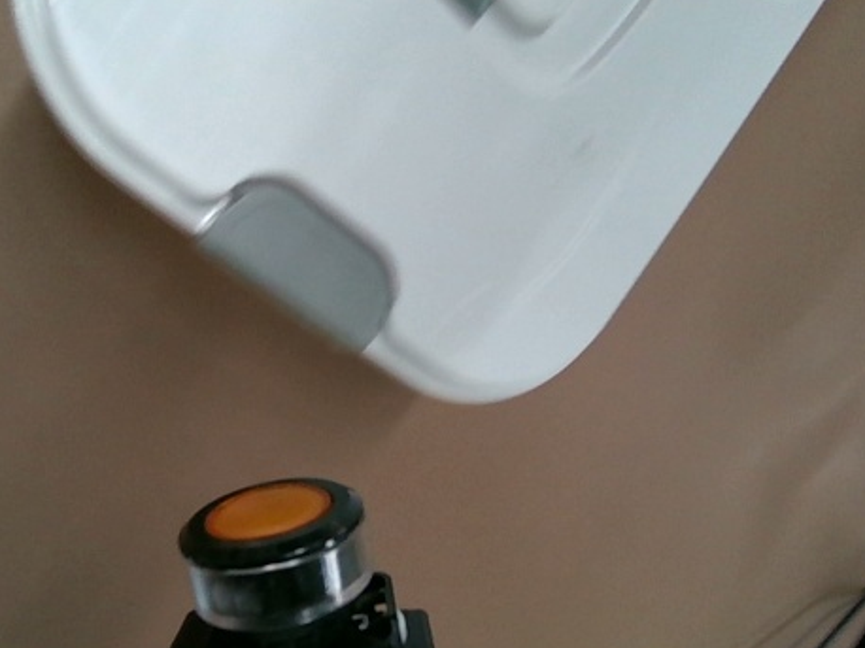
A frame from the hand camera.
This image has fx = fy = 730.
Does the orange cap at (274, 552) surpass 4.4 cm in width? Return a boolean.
False

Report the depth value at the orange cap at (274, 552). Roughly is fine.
5 in.

